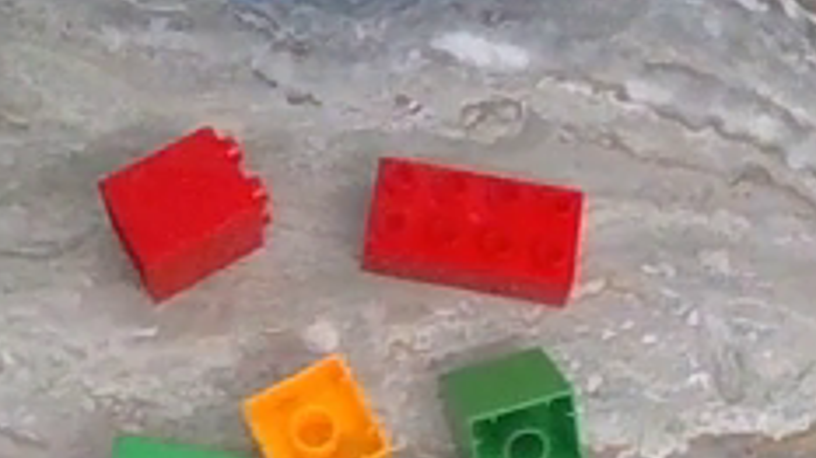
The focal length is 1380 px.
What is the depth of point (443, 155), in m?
0.449
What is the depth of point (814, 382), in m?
0.413
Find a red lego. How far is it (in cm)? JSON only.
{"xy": [183, 204], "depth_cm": 40.6}
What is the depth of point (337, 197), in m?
0.441
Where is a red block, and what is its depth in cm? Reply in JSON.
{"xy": [464, 229], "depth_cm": 41.5}
